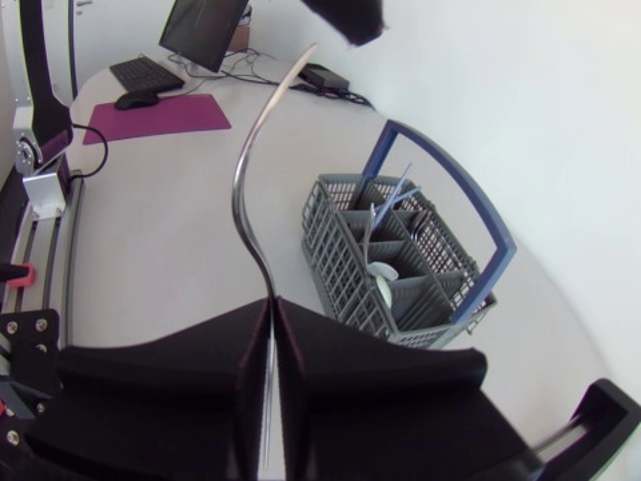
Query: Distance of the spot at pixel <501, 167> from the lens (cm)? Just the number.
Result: 67.1
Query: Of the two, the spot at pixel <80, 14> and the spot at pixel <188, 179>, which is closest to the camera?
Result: spot at pixel <188, 179>
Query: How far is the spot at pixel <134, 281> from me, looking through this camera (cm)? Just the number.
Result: 31.9
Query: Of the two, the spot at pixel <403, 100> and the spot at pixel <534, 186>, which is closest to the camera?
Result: spot at pixel <534, 186>
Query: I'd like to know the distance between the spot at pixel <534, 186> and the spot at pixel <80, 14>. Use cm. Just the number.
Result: 293.7
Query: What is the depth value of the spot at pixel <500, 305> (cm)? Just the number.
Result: 46.6
